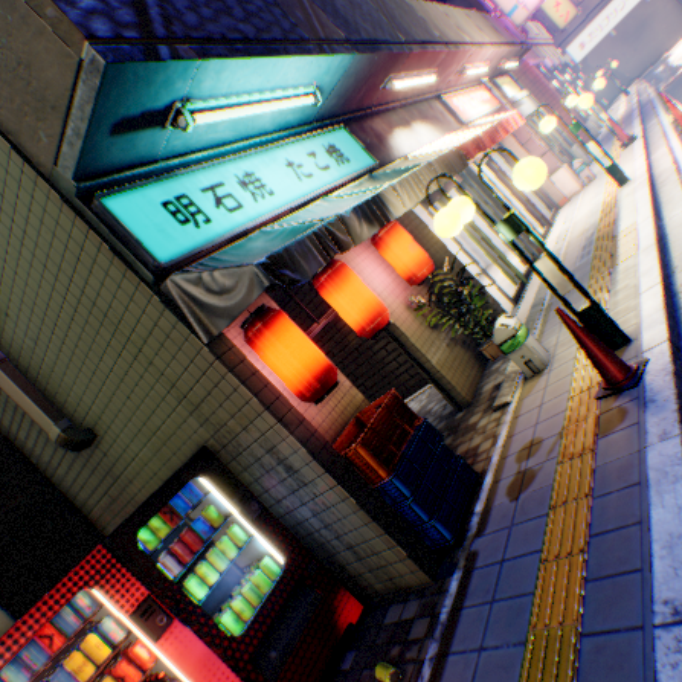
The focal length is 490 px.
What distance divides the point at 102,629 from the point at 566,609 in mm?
2996

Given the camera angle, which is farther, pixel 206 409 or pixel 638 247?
pixel 638 247

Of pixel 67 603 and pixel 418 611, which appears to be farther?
pixel 418 611

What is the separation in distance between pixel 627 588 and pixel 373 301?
138 inches

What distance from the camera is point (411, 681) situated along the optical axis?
3.15 metres

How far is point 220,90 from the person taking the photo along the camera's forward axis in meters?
4.30

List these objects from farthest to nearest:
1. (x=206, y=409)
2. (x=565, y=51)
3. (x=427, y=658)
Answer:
(x=565, y=51) → (x=206, y=409) → (x=427, y=658)

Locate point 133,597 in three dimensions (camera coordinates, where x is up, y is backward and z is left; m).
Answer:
(-1.80, -3.26, 1.45)

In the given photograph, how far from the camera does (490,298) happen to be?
8056mm

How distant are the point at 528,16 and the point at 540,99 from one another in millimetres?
3510

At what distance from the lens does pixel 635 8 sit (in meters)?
37.6

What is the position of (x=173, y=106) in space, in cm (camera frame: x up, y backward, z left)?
(184, -394, 133)

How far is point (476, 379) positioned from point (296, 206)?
3665 millimetres

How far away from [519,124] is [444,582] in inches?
408

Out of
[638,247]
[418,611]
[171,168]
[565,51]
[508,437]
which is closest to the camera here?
[418,611]

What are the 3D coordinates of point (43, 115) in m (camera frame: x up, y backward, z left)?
(1.59, -3.50, 2.12)

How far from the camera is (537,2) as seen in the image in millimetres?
20726

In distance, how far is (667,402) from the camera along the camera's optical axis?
3574mm

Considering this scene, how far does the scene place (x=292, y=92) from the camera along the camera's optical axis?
17.6ft

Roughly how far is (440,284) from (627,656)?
570cm

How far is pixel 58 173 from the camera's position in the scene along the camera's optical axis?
371cm

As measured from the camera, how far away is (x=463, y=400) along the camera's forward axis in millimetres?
6763
